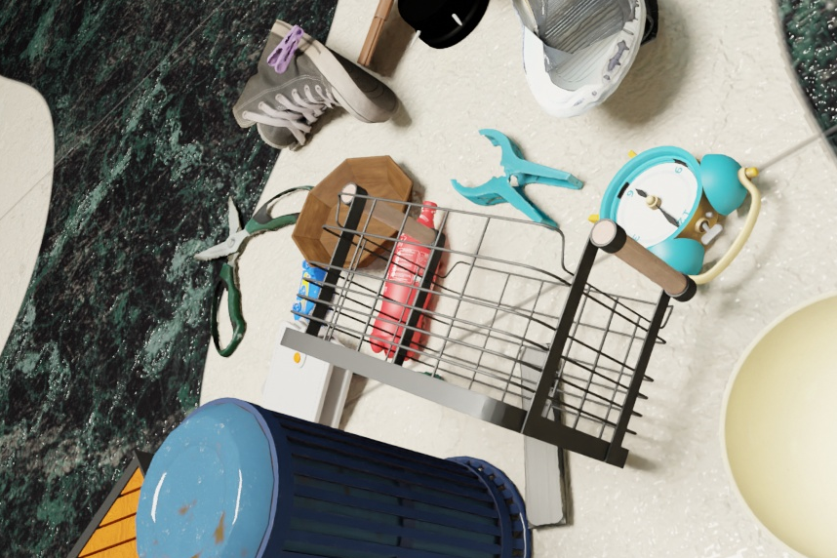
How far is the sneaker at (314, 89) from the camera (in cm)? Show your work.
Edge pixels: (269, 32), (394, 114)
True span across the line of sight ≈ 15.5 cm
Span in pixels = √((394 - 269)² + (114 - 32)²) = 149 px
Focal length ≈ 900 px
Depth = focal length × true span / span in pixels = 900 × 15.5 / 149 = 93.6 cm
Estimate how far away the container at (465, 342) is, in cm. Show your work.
Edge pixels: (328, 266), (646, 374)
True span across the line of sight ≈ 23.0 cm
Span in pixels = √((646 - 328)² + (374 - 266)²) = 336 px
Depth = focal length × true span / span in pixels = 900 × 23.0 / 336 = 61.6 cm
